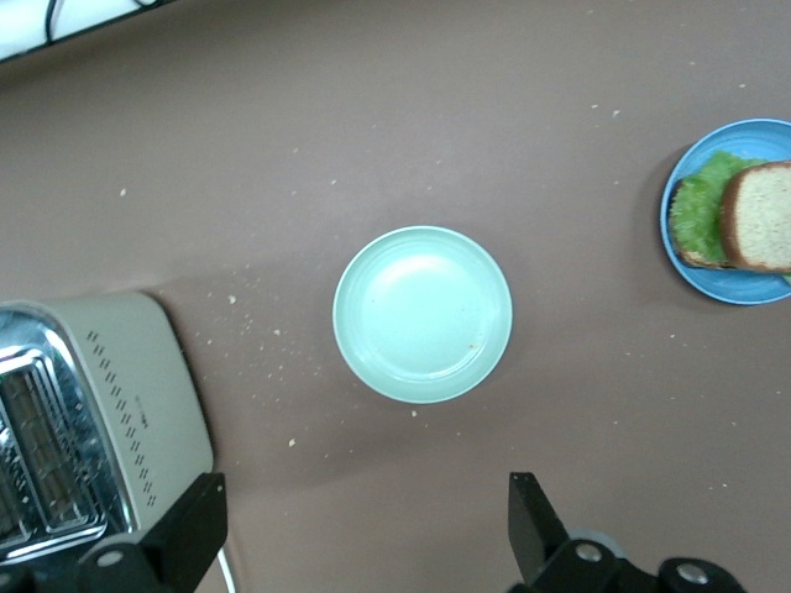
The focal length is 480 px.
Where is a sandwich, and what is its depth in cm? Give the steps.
Position in the image: (760, 218)
Endpoints: (728, 267), (736, 158)
Apparent span = √((736 − 728)² + (267 − 158)²) = 109 px
Real span ≈ 11.6 cm
Distance from the camera = focal length × real span / apparent span = 480 × 11.6 / 109 = 51.1 cm
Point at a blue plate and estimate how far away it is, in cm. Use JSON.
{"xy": [723, 288], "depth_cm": 53.0}
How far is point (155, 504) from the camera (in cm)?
43.4
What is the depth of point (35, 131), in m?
0.552
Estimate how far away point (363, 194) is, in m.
0.547
